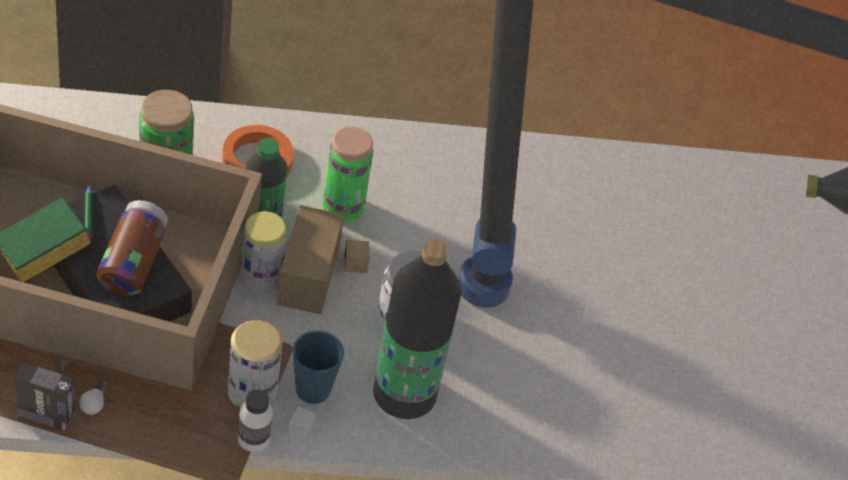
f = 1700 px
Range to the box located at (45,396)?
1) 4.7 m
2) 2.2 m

2

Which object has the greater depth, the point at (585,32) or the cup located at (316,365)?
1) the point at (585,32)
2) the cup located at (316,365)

1

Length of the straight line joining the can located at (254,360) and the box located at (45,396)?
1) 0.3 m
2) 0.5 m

1

